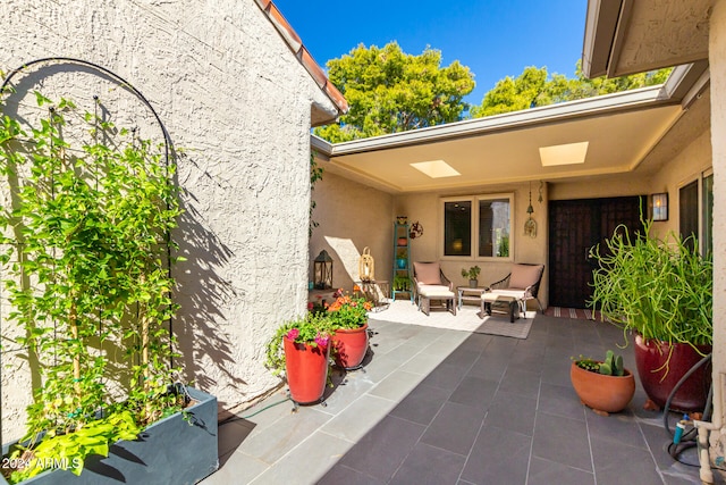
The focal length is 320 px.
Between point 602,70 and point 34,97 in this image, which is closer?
point 34,97

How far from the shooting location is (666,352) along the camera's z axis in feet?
7.59

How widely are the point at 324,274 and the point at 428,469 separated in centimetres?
366

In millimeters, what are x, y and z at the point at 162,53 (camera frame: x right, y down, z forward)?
(-1280, -1204, 2016)

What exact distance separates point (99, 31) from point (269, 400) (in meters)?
2.69

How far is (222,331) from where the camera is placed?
2303 millimetres

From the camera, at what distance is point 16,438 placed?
1.43 metres

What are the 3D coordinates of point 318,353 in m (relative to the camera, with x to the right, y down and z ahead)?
(-0.34, 0.85, 2.42)

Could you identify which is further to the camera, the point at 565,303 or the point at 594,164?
the point at 565,303

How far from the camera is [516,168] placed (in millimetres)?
5582

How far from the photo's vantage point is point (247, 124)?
2.53 meters

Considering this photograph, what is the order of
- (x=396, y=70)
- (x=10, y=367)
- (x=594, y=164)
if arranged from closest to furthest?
(x=10, y=367)
(x=594, y=164)
(x=396, y=70)

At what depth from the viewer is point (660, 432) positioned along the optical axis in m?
2.16

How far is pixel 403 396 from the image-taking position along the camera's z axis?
8.73 ft

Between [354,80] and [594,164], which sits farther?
[354,80]

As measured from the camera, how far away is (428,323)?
5.18m

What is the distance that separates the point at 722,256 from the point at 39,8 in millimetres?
3758

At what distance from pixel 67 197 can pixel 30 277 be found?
475mm

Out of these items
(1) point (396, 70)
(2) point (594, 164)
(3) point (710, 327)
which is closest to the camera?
(3) point (710, 327)

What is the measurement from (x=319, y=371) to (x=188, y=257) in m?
1.28

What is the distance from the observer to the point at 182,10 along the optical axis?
2127 millimetres

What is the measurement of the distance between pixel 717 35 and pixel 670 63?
698mm

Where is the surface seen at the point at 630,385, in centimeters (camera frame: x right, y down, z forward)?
(196, 105, 232)
